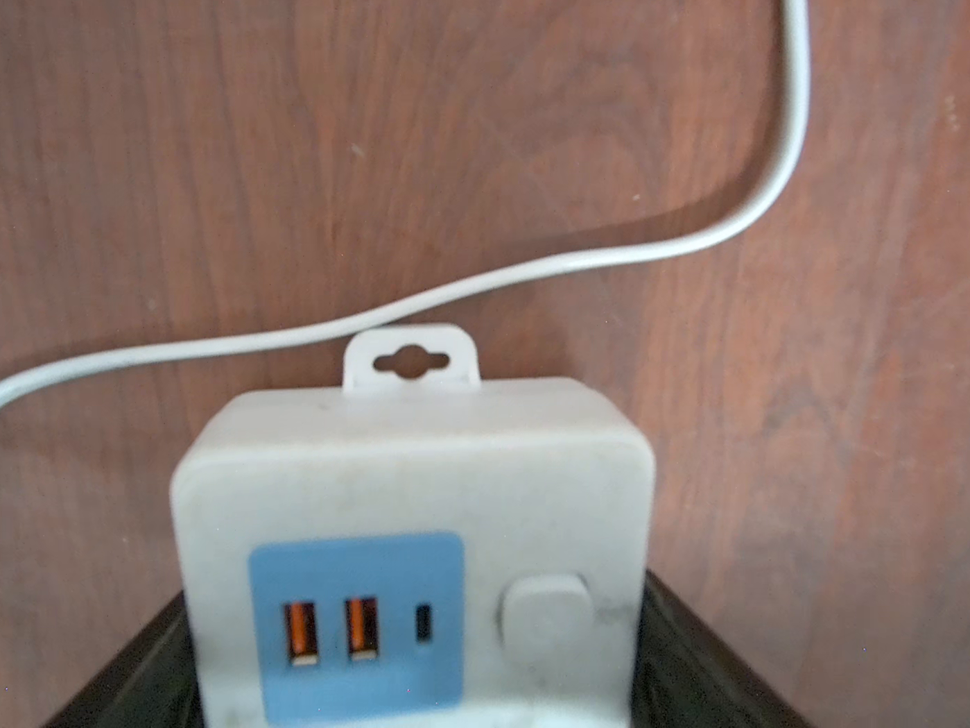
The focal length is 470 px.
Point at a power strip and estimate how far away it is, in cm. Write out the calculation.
Position in the image: (414, 527)
Edges: (175, 526), (647, 526)
Size in pixels = 647 - 175 = 472 px
Physical size: about 7.0 cm
Depth = focal length * physical size / size in pixels = 470 * 7.0 / 472 = 7.0 cm
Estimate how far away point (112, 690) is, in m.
0.061
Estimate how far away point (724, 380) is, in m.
0.104
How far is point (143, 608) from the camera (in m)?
0.106
